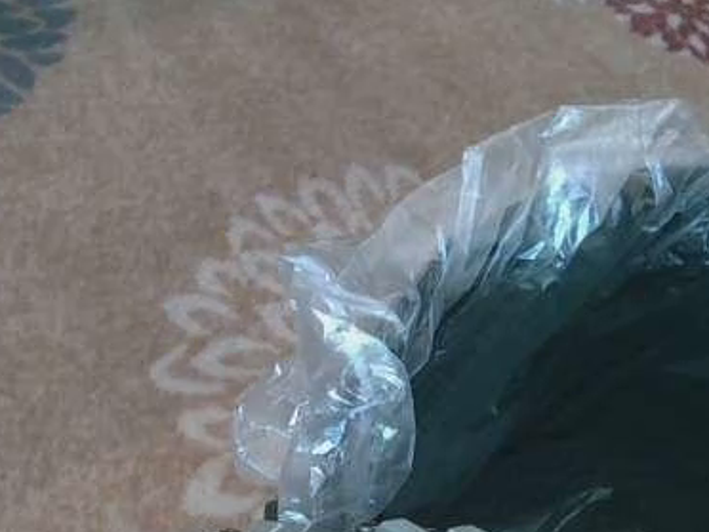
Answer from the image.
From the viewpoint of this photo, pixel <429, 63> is eight hundred twenty-seven millimetres away.
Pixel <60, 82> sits six hundred eighty-three millimetres from the camera.
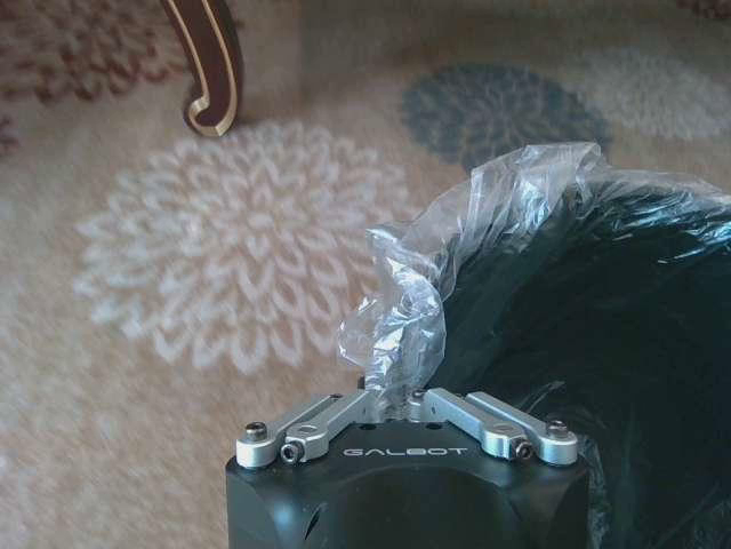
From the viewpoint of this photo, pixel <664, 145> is seven hundred seventy-two millimetres away.
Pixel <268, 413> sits four hundred forty-six millimetres from the camera.
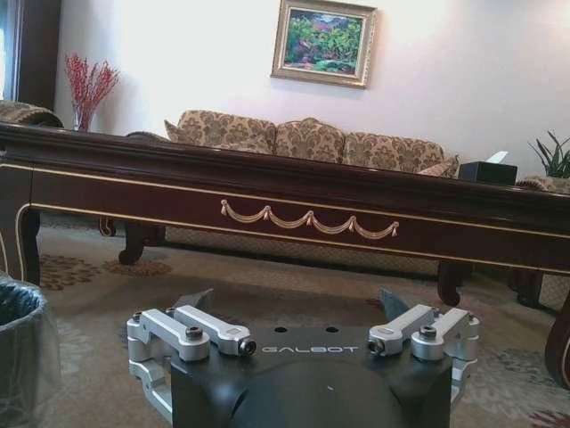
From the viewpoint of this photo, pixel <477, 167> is one thousand eighty-one millimetres away.
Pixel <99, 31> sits two thousand eight hundred eighty-two millimetres from the camera.
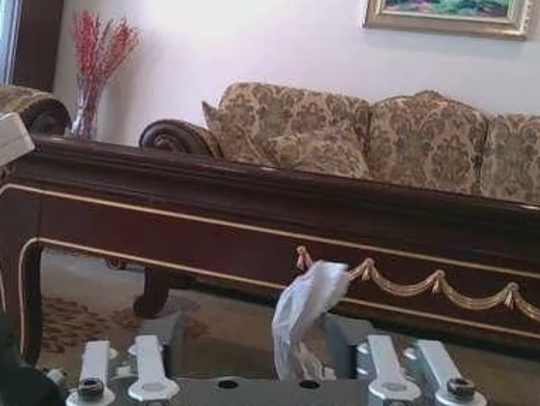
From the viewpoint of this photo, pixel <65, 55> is three thousand two hundred seventy-six millimetres away.
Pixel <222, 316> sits one thousand eight hundred eighty-one millimetres from the camera.
